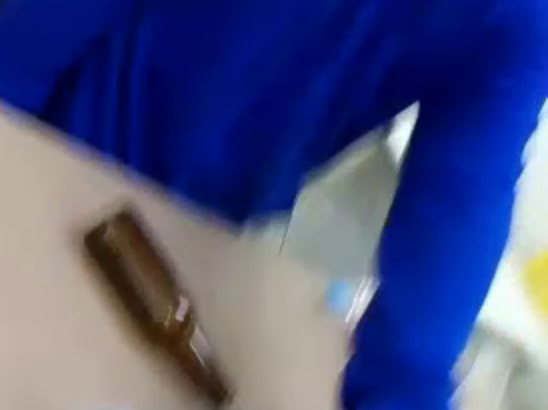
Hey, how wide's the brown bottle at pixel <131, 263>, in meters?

It measures about 0.051 m.

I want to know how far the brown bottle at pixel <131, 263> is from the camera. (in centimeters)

It's 59.8 cm away.

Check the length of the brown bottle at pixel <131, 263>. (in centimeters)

It measures roughly 19.0 cm.

